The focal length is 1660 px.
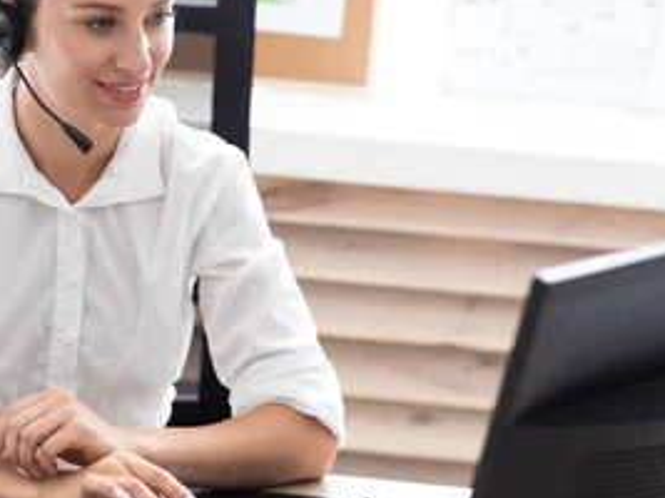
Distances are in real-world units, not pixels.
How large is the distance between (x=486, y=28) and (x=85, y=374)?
1300 millimetres

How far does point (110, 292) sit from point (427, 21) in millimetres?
1299

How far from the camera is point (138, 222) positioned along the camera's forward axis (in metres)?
1.65

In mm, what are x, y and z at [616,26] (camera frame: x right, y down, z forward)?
(460, -363, 2771)

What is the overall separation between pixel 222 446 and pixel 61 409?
0.16 m

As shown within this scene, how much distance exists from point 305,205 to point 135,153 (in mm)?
858

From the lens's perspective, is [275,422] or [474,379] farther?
[474,379]

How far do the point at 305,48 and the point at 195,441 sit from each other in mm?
1347

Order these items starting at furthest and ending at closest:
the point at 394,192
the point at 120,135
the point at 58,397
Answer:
the point at 394,192
the point at 120,135
the point at 58,397

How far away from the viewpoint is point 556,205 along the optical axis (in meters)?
2.51

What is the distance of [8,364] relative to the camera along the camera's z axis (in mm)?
1654

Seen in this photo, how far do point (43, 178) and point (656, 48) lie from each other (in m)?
1.44

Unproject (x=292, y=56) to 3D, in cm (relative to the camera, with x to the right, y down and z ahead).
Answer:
(-7, -31, 272)

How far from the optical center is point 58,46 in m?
1.54

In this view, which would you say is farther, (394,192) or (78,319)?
(394,192)

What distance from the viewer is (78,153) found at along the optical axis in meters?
1.63

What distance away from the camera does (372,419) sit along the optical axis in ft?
8.49

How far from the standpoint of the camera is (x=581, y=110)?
2.78 meters

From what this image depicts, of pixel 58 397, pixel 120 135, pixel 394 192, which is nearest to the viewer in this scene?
pixel 58 397

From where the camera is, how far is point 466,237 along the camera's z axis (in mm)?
2528

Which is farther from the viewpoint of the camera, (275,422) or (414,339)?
(414,339)

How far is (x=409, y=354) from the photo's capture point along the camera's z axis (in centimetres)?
259

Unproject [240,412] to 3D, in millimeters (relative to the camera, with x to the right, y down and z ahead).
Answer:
(-88, 155, 1581)
